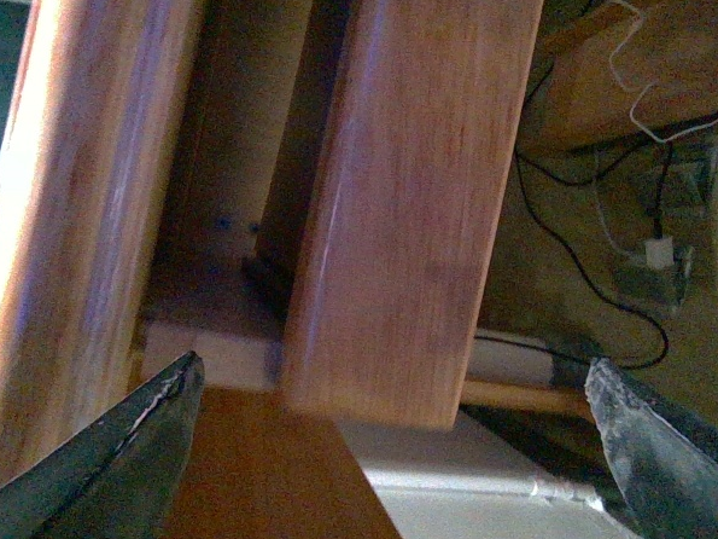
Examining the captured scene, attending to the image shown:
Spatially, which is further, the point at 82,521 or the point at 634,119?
the point at 634,119

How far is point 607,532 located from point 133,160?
70.1 cm

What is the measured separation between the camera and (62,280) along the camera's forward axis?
8.1 cm

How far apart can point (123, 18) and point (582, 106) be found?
864mm

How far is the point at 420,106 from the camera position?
11.2 centimetres

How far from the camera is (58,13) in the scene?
0.082m

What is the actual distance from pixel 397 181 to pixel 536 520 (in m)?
0.604

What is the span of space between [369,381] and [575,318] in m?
0.862

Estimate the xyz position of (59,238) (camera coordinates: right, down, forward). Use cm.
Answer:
(-5.2, -0.5, 8.2)

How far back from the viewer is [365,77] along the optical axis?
11.0 cm

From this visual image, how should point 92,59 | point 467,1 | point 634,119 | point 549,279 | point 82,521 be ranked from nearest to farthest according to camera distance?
1. point 82,521
2. point 92,59
3. point 467,1
4. point 634,119
5. point 549,279

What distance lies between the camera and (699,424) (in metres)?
0.078

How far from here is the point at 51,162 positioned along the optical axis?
82mm

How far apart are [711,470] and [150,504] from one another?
3.44 inches

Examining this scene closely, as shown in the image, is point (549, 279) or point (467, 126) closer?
point (467, 126)

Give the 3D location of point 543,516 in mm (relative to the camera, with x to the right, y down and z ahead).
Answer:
(228, 304, 590)

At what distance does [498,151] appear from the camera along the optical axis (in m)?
0.114

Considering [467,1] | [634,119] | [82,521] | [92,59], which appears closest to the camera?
[82,521]

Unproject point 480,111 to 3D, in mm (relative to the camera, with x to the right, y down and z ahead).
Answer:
(29, -37, 114)

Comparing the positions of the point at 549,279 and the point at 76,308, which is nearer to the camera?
the point at 76,308

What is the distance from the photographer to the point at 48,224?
0.268ft

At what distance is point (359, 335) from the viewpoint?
0.113 m
